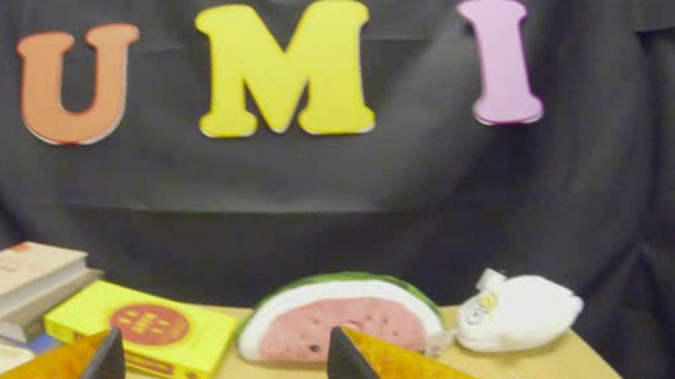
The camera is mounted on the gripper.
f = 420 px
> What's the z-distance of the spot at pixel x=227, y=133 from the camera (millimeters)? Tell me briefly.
Around 834 mm.
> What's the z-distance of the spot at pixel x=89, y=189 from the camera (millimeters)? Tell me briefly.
Around 826 mm.
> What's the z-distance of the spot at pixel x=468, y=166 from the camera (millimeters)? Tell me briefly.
Around 861 mm.
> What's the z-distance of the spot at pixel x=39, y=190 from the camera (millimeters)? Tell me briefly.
Around 817 mm.
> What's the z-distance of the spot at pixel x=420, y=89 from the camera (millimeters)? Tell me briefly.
Around 836 mm.
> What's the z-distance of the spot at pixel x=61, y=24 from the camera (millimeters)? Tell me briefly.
Around 775 mm.
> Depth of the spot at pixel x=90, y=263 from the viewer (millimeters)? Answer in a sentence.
The depth is 850 mm.
